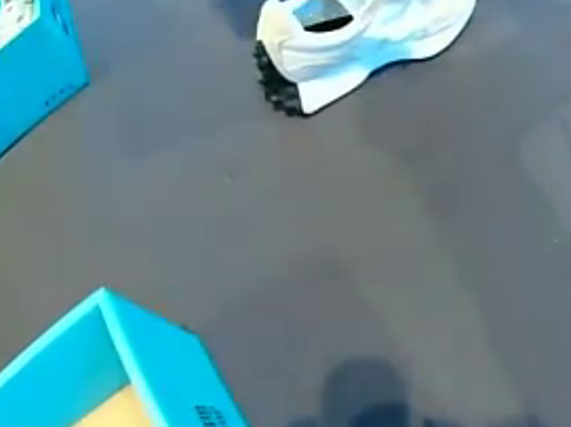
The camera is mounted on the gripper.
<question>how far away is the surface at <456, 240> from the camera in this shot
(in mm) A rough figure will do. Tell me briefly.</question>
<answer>Around 369 mm.</answer>
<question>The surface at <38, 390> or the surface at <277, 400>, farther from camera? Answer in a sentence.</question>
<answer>The farther one is the surface at <277, 400>.</answer>
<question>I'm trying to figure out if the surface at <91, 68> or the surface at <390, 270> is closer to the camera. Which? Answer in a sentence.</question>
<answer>The surface at <390, 270> is closest.</answer>
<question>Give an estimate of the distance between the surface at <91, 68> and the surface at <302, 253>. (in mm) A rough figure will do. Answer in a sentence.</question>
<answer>I get 449 mm.</answer>
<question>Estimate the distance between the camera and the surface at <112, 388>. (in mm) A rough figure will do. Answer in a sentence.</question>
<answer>That's 355 mm.</answer>
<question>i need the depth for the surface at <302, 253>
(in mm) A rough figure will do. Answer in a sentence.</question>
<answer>The camera is 393 mm from the surface at <302, 253>.</answer>
